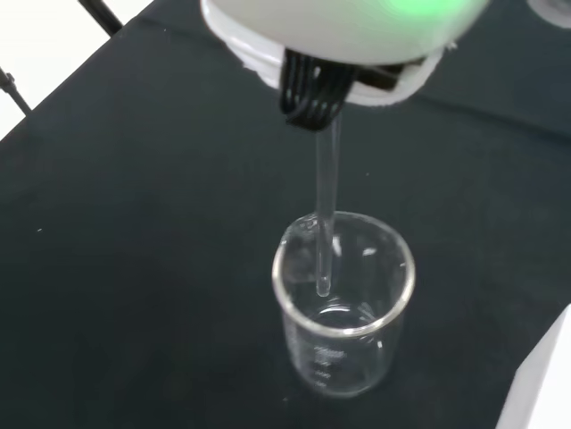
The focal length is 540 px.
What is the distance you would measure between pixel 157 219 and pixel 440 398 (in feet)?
0.759

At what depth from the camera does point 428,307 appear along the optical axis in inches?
13.89

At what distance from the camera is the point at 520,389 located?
0.937ft

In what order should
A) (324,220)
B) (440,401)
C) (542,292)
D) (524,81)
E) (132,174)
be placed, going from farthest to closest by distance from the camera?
1. (524,81)
2. (132,174)
3. (542,292)
4. (440,401)
5. (324,220)

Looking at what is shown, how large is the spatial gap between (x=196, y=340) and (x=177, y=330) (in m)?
0.015

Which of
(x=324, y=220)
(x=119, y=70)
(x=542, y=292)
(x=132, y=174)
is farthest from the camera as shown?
(x=119, y=70)

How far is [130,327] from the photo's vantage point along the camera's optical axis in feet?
1.177

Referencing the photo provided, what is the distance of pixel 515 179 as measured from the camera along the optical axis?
41.0cm

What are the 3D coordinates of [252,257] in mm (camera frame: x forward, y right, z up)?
(384, -25, -30)

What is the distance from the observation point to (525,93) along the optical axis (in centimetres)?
46.3

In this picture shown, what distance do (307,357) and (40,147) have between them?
31.0 cm

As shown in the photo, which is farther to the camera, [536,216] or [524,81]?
[524,81]

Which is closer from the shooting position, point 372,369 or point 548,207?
point 372,369

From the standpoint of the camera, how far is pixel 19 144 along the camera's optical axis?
1.531ft

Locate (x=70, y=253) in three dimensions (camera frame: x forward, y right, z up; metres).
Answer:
(0.396, -0.157, -0.028)

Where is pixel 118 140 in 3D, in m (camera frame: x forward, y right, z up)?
(0.462, -0.143, 0.063)

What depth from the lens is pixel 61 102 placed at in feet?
1.624

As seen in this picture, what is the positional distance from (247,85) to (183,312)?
0.226 m

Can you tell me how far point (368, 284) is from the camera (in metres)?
0.312

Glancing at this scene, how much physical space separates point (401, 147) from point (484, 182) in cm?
6.9

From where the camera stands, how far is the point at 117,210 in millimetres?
417

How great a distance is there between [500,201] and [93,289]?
0.968 ft

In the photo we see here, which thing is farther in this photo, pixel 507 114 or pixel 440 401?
pixel 507 114
